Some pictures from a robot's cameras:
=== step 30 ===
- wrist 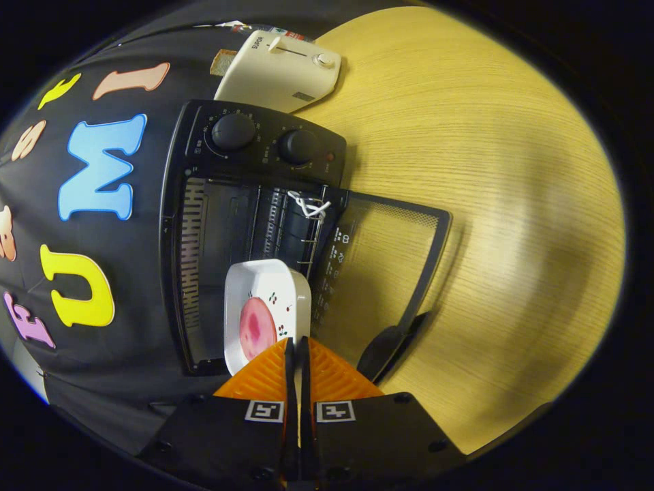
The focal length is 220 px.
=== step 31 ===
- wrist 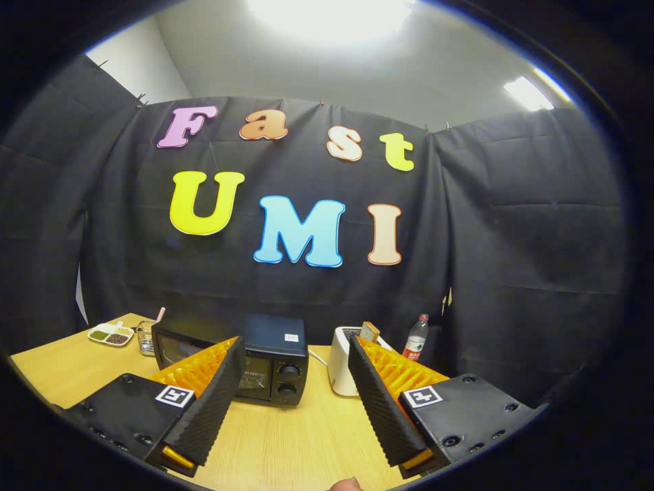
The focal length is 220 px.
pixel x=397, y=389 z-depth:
78 millimeters
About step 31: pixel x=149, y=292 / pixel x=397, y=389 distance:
1034 millimeters
